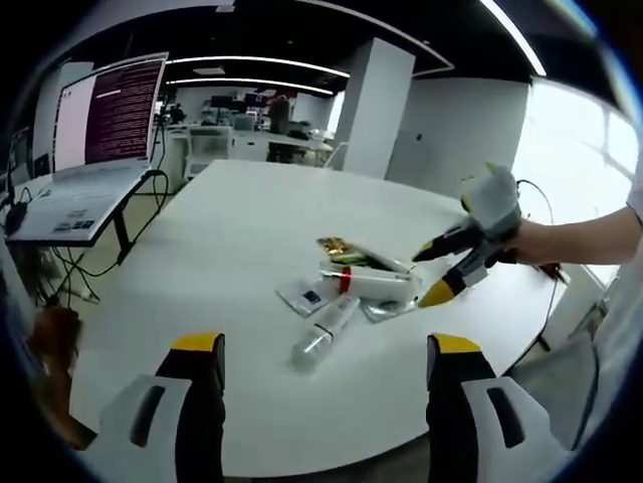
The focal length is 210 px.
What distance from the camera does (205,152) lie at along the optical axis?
1614 millimetres

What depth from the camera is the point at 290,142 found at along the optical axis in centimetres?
233.8

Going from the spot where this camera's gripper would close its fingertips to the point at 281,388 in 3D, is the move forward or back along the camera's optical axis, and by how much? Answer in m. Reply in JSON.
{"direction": "forward", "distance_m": 0.059}

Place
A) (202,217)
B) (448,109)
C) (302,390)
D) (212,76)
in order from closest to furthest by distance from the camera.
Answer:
(302,390)
(202,217)
(448,109)
(212,76)

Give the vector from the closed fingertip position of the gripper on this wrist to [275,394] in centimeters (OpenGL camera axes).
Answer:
(-5.0, -10.9, -5.1)

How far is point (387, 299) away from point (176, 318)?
1.037ft

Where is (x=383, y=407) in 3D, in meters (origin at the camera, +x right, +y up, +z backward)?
(0.064, -0.186, -0.179)

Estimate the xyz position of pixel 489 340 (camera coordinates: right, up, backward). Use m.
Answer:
(0.307, -0.186, -0.278)

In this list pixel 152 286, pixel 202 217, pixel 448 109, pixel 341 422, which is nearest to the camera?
pixel 341 422

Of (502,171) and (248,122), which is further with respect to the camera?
(248,122)

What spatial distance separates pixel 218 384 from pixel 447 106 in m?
3.72

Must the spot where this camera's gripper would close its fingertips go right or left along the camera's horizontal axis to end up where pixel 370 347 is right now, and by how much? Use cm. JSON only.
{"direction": "right", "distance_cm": 6.1}

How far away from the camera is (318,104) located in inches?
212.95

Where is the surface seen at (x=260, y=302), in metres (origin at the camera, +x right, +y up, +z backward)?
(-0.093, -0.087, -0.284)

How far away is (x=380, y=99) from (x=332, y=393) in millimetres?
3184

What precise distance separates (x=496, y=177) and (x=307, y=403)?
320 millimetres

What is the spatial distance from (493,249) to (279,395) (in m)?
0.30

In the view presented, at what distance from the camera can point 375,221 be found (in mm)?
629

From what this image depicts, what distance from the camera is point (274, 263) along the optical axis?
0.37 metres

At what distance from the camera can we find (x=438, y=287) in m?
0.24

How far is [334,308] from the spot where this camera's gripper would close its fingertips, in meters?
0.15

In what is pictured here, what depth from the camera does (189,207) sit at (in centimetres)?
47.1

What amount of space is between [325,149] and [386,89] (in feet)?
4.31

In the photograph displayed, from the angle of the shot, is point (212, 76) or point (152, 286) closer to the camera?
point (152, 286)

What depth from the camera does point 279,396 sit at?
0.17 metres

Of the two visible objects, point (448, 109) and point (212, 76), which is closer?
point (448, 109)

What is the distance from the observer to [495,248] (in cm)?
20.0
